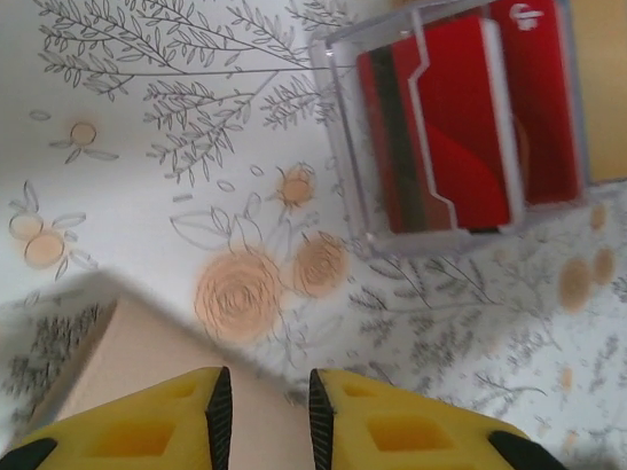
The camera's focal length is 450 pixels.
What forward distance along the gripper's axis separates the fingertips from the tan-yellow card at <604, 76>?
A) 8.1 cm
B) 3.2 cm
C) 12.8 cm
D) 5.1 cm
C
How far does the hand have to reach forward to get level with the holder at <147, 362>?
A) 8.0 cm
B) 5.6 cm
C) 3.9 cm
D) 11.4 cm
B
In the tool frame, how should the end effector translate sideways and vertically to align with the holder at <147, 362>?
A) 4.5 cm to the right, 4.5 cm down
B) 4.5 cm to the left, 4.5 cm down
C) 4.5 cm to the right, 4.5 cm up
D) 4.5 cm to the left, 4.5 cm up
B
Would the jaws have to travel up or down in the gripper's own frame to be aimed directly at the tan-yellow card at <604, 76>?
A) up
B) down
A
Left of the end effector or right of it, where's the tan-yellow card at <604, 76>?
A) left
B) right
B
